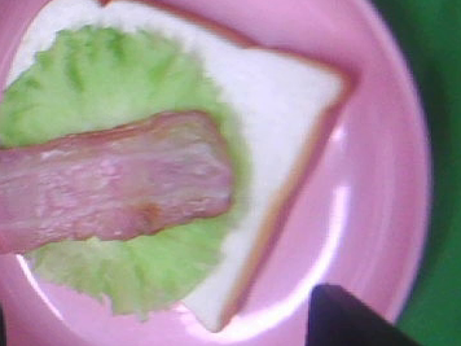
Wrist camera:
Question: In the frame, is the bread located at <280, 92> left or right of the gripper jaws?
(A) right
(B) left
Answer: (A)

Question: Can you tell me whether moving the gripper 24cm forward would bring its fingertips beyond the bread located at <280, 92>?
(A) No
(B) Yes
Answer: (B)

